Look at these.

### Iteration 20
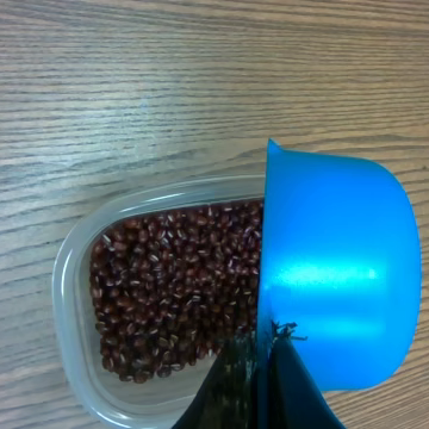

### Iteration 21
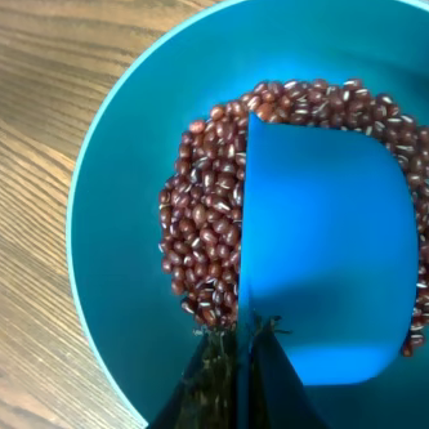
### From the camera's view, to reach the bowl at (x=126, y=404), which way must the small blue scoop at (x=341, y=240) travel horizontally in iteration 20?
left

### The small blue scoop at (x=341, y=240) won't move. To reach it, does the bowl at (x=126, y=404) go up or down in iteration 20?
up

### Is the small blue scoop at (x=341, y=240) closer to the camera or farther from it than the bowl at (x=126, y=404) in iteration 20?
closer

